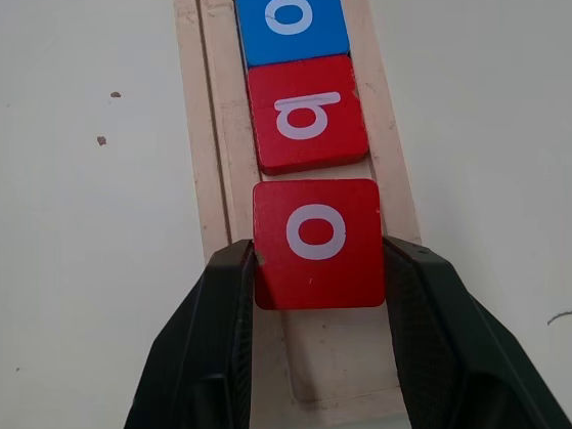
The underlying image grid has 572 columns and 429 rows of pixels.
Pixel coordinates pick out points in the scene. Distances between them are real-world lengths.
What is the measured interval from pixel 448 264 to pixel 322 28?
2.91 inches

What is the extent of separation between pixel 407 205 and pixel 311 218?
0.120 ft

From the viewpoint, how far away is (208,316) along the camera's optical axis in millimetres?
67

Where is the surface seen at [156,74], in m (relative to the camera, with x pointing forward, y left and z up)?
(0.129, 0.042, 0.046)

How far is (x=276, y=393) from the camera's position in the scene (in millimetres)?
105

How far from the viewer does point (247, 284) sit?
80 millimetres

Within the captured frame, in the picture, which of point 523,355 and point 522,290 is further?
point 522,290

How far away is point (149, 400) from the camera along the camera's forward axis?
2.26 inches

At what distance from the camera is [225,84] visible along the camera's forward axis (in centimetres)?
11.8

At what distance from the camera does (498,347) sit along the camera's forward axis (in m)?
0.06

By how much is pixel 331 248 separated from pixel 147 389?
0.05 m

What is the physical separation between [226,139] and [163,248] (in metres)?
0.04

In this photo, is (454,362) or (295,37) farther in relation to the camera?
(295,37)

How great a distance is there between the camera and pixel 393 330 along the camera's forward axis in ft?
0.29

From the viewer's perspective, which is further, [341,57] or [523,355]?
[341,57]

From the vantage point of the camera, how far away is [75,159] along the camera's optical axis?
0.424 ft

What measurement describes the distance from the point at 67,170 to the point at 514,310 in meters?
0.15

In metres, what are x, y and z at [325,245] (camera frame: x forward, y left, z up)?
(0.095, -0.009, -0.007)

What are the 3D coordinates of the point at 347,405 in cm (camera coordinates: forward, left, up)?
(10.5, -1.6, -5.0)

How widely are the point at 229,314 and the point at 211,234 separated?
0.164ft

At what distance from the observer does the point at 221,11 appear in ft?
0.40
